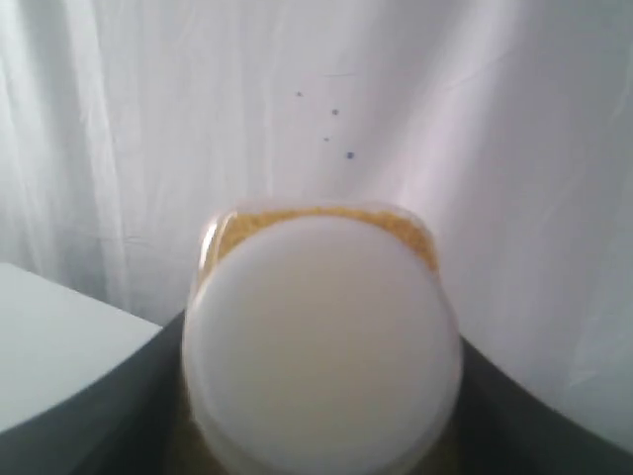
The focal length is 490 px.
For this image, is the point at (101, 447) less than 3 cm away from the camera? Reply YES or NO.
NO

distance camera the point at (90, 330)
85.3 cm

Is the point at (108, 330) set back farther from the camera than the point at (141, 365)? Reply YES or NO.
YES

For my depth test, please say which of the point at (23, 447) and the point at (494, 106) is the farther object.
the point at (494, 106)

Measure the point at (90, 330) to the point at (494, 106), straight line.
73.7 cm

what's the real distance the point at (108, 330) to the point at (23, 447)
86.6 cm

